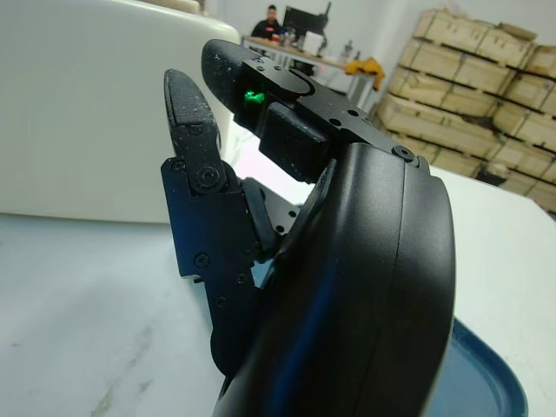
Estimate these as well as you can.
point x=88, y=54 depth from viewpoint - 0.16 m
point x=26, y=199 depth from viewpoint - 0.20 m
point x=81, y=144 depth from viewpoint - 0.19 m
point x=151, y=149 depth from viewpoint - 0.20 m
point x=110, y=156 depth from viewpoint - 0.20 m
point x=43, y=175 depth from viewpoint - 0.20 m
